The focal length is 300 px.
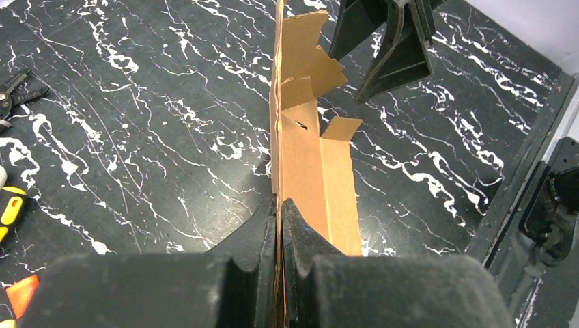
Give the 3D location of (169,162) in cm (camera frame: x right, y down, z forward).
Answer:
(-14.4, -0.5, 37.1)

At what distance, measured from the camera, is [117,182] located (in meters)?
0.353

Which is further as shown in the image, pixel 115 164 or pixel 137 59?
pixel 137 59

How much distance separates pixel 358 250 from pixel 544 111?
0.427 meters

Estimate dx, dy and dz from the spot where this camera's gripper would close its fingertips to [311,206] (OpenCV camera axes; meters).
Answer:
(0.033, 0.026, 0.184)

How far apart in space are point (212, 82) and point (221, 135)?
0.276ft

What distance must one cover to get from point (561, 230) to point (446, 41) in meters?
0.346

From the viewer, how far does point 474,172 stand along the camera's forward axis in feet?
1.427

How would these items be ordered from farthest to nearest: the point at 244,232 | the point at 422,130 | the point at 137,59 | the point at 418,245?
the point at 422,130
the point at 137,59
the point at 418,245
the point at 244,232

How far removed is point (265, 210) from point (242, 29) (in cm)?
41.4

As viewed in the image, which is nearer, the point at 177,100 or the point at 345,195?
the point at 345,195

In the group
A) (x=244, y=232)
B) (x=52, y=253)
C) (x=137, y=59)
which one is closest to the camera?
(x=244, y=232)

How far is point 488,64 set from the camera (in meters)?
0.514

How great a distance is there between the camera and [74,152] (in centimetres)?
35.7

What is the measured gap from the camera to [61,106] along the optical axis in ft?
1.225

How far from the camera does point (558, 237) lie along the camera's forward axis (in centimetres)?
41.0

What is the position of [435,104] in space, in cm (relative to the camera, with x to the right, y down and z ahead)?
(24.2, -10.0, 46.7)

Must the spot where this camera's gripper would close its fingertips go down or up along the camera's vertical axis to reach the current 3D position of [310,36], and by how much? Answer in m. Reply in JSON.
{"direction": "up", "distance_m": 0.116}

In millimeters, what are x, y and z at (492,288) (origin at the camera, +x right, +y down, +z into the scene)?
(23, 13, 32)

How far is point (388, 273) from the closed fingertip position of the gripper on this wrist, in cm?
11.8

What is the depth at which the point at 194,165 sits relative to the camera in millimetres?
375

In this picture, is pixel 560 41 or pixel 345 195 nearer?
pixel 345 195

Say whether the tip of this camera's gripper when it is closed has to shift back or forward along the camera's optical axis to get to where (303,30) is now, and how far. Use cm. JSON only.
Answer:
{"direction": "forward", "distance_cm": 6.1}

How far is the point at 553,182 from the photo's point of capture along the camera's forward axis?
0.433 meters

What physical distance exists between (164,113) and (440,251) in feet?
1.338

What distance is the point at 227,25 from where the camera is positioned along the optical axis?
45.6cm

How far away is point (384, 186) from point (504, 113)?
0.268 meters
